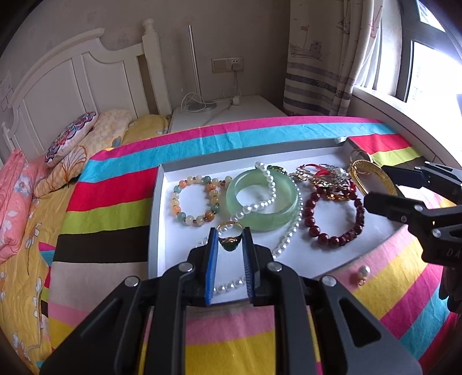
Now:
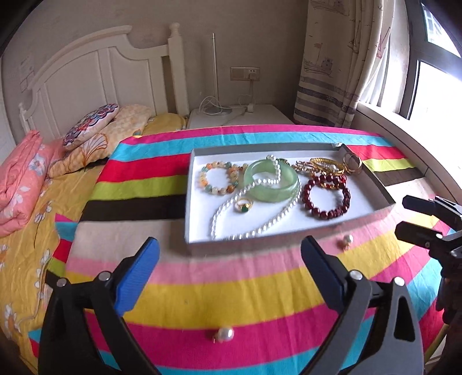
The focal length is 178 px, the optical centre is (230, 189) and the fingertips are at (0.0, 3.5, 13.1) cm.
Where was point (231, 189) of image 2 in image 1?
[210, 216]
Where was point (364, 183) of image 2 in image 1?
[377, 185]
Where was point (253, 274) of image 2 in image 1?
[244, 333]
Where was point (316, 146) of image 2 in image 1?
[316, 143]
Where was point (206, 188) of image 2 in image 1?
[179, 217]
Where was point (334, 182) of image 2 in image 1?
[343, 192]
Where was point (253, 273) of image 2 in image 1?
[244, 332]
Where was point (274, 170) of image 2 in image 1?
[266, 182]
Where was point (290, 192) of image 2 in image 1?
[289, 214]
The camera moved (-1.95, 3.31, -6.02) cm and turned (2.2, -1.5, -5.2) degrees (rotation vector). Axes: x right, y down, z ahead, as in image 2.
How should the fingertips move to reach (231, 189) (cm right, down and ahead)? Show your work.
In image 1: (210, 216)
Lens distortion: small
Without the rotation = (210, 216) rotated by (-2.2, 1.5, 5.2) degrees = (212, 221)
Disparity in y = 221 - 189 = 32 px
Pixels from centre = 221 - 189 = 32 px
Depth = (focal length × move down - pixels from centre × move ahead) / disparity = (178 × 3.31 - 32 × (-6.02)) / 32 = (589.18 - (-192.64)) / 32 = 781.82 / 32 = 24.4 cm
Right of the camera = (x - centre x) × depth / focal length = (231 - 230) × 24.4 / 178 = 0.1 cm
Down from the camera = (y - centre y) × depth / focal length = (189 - 189) × 24.4 / 178 = 0.0 cm
From the fingertips = (right, down, depth) - fingertips = (0.1, 0.0, 24.4) - (0.0, 3.5, 13.1) = (0.1, -3.5, 11.3) cm
Between the fingers? no
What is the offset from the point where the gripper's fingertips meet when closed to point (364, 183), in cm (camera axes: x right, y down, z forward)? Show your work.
In image 1: (377, 185)
Lens distortion: too large to triangulate
Estimated depth ≈ 24.5 cm
Right of the camera ≈ 23.4 cm
Down from the camera ≈ -1.2 cm
From the fingertips = (right, down, depth) - fingertips = (23.4, -1.2, 24.5) - (0.0, 3.5, 13.1) = (23.4, -4.7, 11.4) cm
Between the fingers? no
